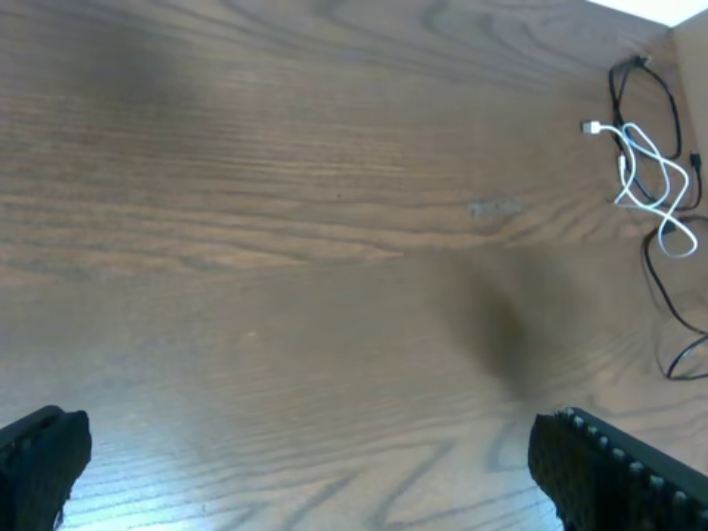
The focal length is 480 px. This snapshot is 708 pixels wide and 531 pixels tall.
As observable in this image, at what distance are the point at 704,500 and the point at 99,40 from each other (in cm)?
41.6

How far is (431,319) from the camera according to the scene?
470 mm

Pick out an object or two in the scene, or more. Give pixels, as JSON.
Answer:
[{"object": "cables", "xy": [660, 188]}]

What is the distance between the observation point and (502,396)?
0.50m

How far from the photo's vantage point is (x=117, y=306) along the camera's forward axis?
12.70 inches

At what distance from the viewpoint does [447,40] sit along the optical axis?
54.8 centimetres

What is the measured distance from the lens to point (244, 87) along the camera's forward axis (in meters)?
0.40

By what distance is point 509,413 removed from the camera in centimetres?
50.6

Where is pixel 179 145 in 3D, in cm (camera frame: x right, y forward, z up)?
(-13.7, 36.4, 9.4)

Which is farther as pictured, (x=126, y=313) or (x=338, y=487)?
(x=338, y=487)

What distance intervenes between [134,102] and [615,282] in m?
0.60

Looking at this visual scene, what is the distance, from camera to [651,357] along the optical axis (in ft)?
2.15

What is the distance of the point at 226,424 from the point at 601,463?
1.026ft

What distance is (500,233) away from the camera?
0.54 meters

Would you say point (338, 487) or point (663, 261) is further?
point (663, 261)

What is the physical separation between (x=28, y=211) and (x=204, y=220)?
11.9 centimetres

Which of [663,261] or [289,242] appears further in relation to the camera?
[663,261]

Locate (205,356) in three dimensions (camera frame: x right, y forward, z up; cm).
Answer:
(-11.1, 35.0, -6.8)
